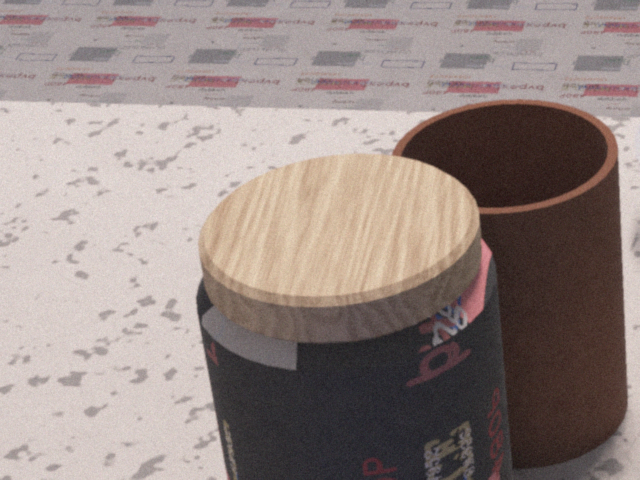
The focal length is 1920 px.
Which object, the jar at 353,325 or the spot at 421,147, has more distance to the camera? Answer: The spot at 421,147
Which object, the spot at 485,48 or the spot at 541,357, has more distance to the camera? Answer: The spot at 485,48
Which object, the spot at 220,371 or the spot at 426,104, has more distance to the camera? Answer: The spot at 426,104
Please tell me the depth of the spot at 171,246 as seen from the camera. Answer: 0.743 meters
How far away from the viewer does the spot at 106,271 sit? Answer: 0.733 meters
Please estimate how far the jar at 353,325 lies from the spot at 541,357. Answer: 0.105 meters
